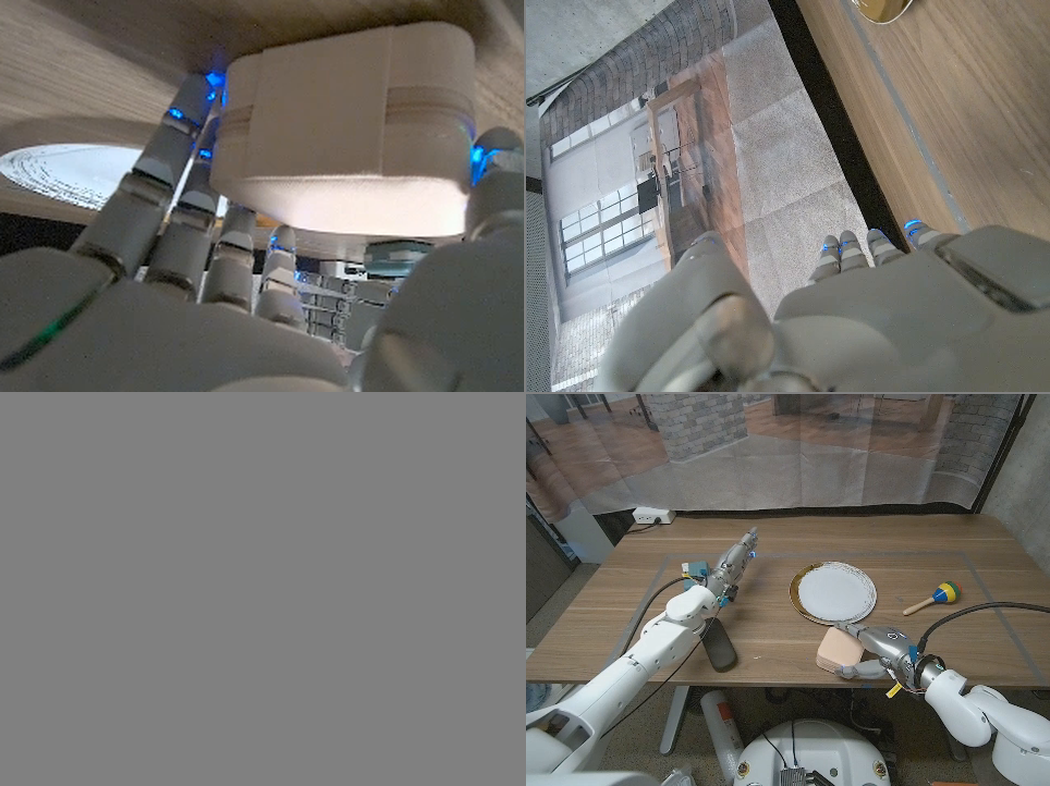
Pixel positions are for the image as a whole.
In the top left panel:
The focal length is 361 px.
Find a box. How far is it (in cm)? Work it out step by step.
Pixel: (343, 126)
Endpoints: (219, 130), (474, 130)
Size in pixels = 474 - 219 = 255 px
True size ≈ 8.1 cm
Distance = focal length × true size / size in pixels = 361 × 8.1 / 255 = 11.5 cm
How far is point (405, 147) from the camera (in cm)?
10.1
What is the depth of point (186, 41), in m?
0.138
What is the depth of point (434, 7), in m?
0.110
